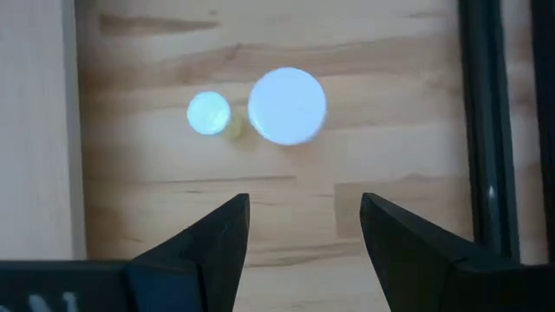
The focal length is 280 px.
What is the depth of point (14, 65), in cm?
19.5
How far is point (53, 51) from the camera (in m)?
0.19
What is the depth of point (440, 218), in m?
0.22
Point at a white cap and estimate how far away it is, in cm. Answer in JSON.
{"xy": [288, 96], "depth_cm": 16.1}
